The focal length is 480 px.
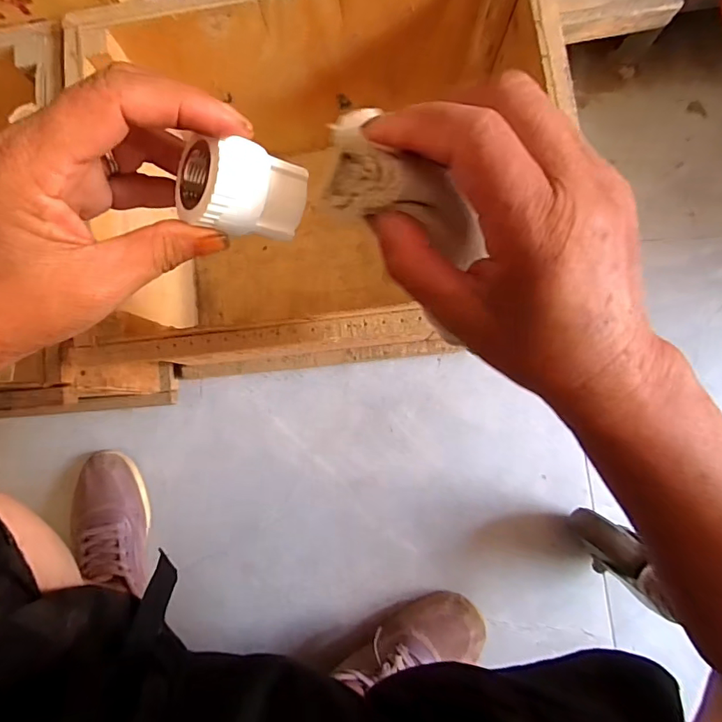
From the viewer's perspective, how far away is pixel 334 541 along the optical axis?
0.614 metres

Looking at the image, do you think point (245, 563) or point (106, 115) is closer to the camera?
point (106, 115)

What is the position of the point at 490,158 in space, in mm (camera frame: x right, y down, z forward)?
(39, -63, 150)

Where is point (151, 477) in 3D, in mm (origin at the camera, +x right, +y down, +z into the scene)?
(-285, 157, 625)

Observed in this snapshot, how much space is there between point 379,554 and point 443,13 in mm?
585

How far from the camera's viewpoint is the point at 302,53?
451 mm

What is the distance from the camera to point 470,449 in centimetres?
62.2

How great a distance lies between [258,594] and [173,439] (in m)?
0.226

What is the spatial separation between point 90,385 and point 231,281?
0.247 m

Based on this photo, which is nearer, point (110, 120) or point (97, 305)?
point (110, 120)

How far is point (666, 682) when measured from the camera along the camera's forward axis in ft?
0.986

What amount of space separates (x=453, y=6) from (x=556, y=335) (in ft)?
1.272

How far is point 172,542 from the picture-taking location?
61.6cm

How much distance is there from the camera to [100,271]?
0.561 ft

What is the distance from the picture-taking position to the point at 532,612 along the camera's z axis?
23.99 inches

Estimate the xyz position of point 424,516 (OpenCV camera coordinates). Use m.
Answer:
(0.075, 0.193, 0.618)

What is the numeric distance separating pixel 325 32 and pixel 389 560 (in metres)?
0.583

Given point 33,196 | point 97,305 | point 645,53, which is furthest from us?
point 645,53

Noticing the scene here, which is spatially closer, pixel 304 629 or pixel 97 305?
pixel 97 305

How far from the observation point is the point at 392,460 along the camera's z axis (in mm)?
618

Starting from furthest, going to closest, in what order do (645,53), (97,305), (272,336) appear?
1. (645,53)
2. (272,336)
3. (97,305)

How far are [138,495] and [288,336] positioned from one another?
382 millimetres

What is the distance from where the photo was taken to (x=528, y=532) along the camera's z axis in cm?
60.3
